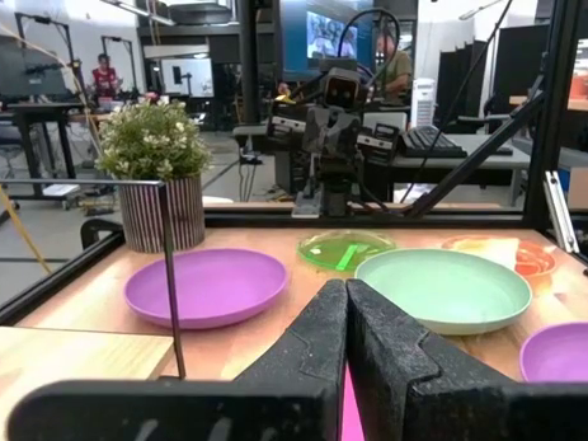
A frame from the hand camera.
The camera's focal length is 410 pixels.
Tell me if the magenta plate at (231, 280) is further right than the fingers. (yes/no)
No.

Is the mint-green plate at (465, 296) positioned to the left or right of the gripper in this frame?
right

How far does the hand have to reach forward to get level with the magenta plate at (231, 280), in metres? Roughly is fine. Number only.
0.39

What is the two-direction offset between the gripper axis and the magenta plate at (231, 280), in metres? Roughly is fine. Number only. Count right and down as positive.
(-0.11, 0.19)

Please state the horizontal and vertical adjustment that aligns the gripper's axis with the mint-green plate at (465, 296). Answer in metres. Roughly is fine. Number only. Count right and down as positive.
(0.18, 0.18)

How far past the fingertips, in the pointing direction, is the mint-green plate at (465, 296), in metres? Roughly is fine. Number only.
0.34

